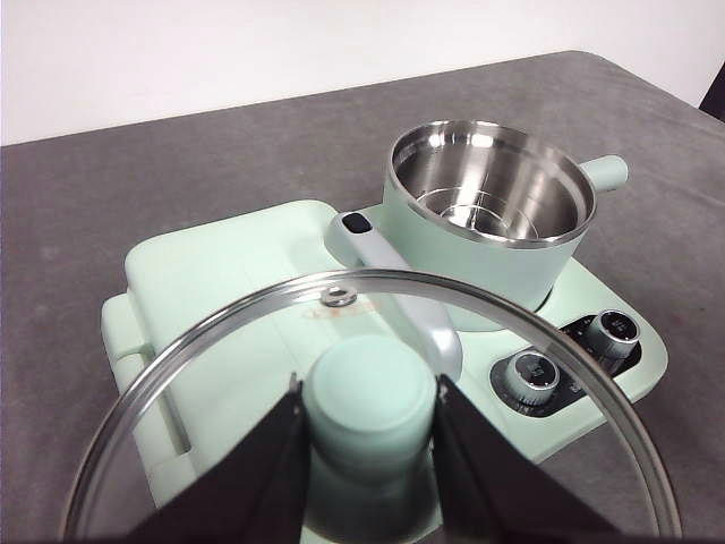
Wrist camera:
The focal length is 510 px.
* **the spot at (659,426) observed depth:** 42cm
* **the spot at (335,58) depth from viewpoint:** 73cm
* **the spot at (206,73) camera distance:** 65cm
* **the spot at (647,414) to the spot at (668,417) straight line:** 2cm
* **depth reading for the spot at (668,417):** 42cm
